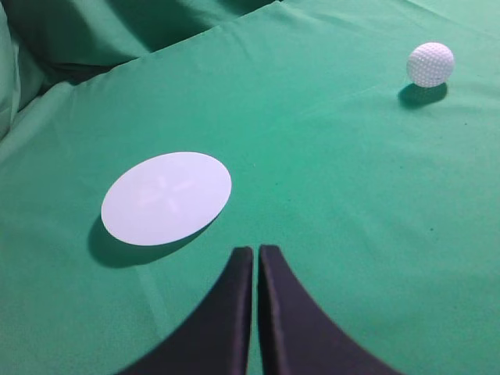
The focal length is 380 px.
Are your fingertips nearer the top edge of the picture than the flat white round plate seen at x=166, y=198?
No
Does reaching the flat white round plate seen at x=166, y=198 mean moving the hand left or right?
left
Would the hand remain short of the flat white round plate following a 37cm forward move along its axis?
No
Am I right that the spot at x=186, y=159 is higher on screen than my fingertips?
Yes
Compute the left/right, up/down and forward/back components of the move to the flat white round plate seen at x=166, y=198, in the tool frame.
7.8cm left, 6.8cm down, 20.8cm forward
